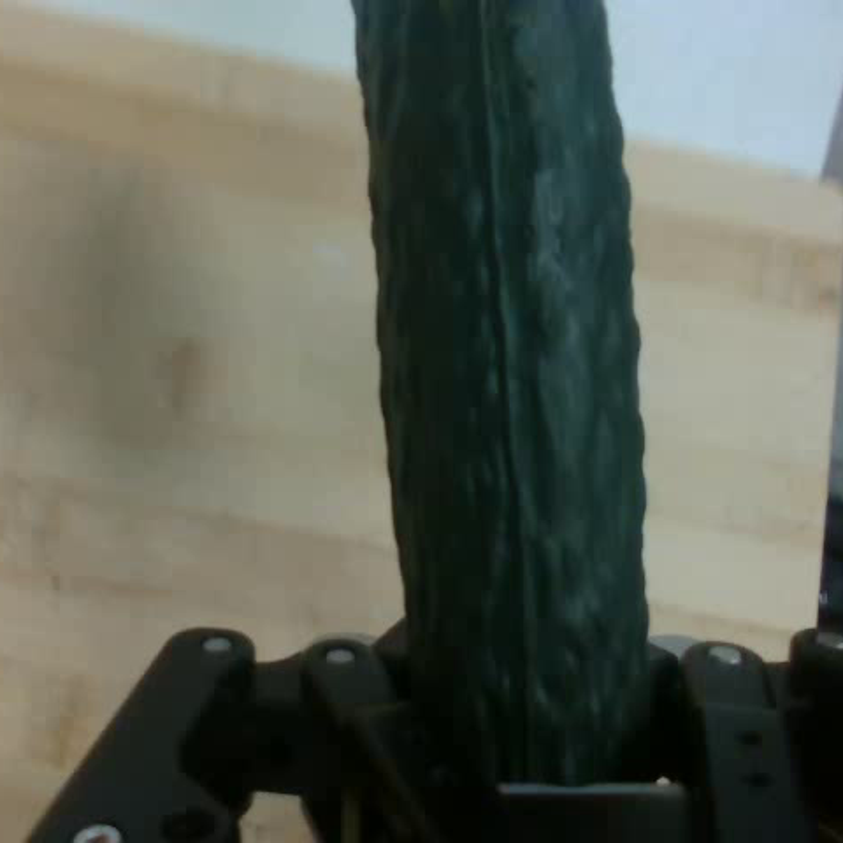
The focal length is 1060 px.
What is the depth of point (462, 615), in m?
0.120
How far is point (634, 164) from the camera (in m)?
0.320
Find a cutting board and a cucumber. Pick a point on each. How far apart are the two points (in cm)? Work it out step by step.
Cutting board: pixel (64, 403), depth ≈ 28.9 cm
Cucumber: pixel (510, 338), depth ≈ 11.8 cm
Offset in the image plane ≈ 9.0 cm
Depth offset = 28.9 − 11.8 = 17.1 cm
Total distance = √(offset in the image plane² + depth offset²) = √(9.0² + 17.1²) = 19.3 cm
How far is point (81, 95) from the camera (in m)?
0.306
